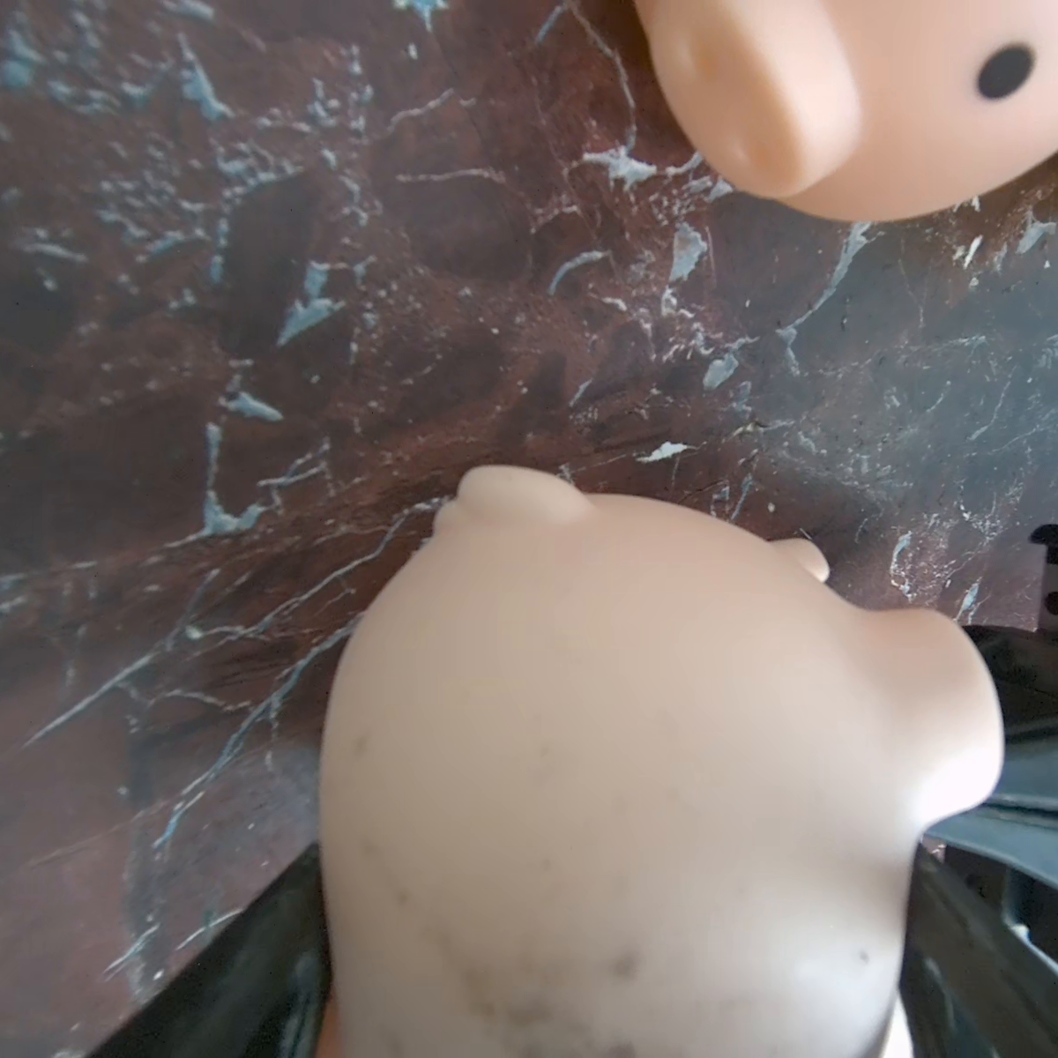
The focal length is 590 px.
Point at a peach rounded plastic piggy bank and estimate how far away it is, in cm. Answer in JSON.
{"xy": [649, 755], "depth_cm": 7.1}
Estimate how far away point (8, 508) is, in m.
0.10
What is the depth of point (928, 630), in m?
0.09
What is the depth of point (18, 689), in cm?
11.0
